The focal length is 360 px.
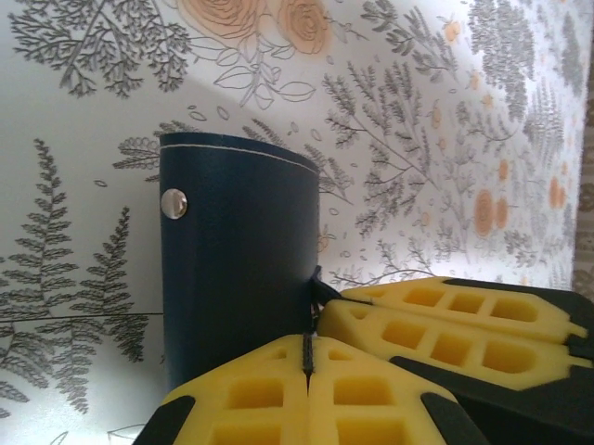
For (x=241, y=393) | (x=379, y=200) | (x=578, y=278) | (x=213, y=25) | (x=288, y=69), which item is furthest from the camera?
(x=578, y=278)

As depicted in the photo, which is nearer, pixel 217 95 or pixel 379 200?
pixel 217 95

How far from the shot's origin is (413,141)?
0.219 metres

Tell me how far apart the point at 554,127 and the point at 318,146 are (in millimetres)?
405

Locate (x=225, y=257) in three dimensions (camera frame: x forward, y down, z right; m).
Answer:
(0.087, 0.008, -0.018)

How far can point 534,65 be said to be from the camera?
0.367 m

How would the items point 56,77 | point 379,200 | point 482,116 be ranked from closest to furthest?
1. point 56,77
2. point 379,200
3. point 482,116

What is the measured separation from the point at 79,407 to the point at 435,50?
0.850ft

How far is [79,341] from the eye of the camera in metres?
0.104

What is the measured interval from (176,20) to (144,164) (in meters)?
0.049

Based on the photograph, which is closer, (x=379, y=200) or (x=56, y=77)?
(x=56, y=77)

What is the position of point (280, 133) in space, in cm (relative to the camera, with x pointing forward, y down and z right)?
(15.0, -3.7, -0.8)

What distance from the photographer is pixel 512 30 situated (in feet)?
1.056

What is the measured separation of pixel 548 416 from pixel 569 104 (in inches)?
21.58

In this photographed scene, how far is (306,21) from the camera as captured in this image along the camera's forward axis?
157 mm

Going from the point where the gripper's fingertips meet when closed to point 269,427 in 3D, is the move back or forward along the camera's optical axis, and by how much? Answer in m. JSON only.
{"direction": "back", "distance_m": 0.037}

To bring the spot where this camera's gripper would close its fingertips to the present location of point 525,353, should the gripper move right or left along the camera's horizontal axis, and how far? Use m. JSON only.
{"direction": "right", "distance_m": 0.049}

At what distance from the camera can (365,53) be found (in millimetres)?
184

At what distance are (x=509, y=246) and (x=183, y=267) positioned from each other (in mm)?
343

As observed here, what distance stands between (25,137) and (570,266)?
0.641m

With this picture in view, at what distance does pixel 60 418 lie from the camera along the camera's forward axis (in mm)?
102

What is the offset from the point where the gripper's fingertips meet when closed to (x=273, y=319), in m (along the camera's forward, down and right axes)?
(0.005, -0.008, -0.009)

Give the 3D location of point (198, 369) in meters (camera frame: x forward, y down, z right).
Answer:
(0.087, 0.035, -0.025)

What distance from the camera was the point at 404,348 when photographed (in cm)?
8.7

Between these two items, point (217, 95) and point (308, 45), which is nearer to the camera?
point (217, 95)

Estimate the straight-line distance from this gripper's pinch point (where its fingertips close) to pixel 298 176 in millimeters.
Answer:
49

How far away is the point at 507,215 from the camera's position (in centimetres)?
33.5
